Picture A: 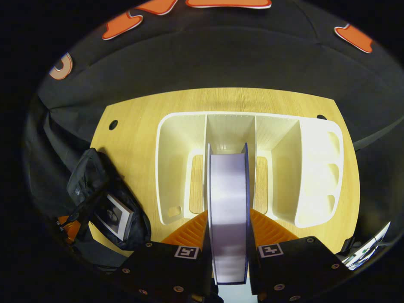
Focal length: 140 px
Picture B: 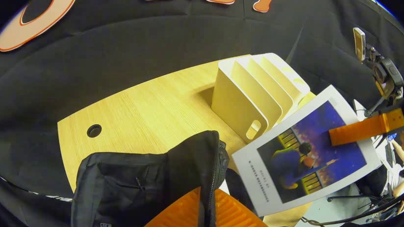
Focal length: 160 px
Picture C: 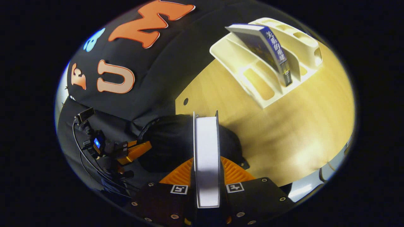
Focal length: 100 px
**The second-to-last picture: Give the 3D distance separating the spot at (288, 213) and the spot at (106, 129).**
Close to 24.9 in.

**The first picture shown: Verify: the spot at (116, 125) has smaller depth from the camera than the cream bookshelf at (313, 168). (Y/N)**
N.

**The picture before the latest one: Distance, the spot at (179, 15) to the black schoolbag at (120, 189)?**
Approximately 22.9 in.

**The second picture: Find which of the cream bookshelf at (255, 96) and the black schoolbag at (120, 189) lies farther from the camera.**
Farther: the cream bookshelf

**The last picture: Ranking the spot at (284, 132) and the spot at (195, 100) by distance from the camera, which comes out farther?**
The spot at (195, 100) is deeper.

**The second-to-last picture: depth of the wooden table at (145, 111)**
Maybe 20.1 in.

